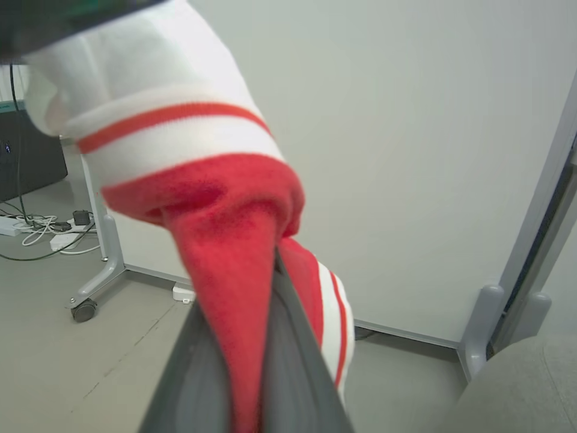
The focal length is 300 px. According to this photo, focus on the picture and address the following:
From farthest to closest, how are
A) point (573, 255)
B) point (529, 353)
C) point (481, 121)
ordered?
1. point (573, 255)
2. point (481, 121)
3. point (529, 353)

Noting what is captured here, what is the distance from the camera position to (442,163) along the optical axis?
55.5 centimetres

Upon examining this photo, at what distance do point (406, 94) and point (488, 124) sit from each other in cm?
14.0

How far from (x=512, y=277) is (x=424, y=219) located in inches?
8.06

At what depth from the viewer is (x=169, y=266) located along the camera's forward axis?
2.688 ft

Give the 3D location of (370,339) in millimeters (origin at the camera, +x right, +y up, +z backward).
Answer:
(208, -317, -788)

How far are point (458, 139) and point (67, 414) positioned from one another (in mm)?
899

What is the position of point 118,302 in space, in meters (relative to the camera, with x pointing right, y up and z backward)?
(-0.505, -0.256, -0.816)

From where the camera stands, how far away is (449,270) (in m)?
0.634

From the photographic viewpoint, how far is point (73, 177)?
1894 millimetres

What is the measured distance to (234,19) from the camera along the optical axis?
1.733ft

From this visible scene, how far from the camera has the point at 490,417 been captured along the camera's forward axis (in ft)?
1.163

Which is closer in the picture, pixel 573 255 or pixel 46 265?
pixel 573 255

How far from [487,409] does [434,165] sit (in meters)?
0.375

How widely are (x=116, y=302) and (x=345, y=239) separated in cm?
68.2

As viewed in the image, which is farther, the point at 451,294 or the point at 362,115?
the point at 451,294

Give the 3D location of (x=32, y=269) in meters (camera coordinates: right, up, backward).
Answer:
(-0.900, -0.190, -0.915)

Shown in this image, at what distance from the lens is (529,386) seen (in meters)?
0.334

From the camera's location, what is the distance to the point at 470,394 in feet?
1.397

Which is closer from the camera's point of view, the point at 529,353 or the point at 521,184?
the point at 529,353

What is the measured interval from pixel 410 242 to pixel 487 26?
0.379 meters

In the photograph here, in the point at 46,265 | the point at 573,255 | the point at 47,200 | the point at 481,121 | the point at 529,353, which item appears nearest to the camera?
the point at 529,353

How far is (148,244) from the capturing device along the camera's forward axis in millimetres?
808
